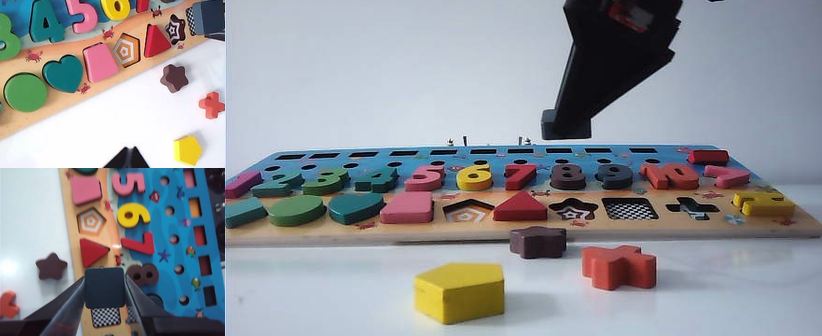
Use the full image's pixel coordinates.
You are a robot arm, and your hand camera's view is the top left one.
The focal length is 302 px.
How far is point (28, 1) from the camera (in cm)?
24.6
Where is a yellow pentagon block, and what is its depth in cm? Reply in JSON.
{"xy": [187, 149], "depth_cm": 33.1}
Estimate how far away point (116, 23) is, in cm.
29.9
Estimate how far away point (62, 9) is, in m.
0.264
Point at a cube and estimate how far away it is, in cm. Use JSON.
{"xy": [213, 16], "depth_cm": 28.8}
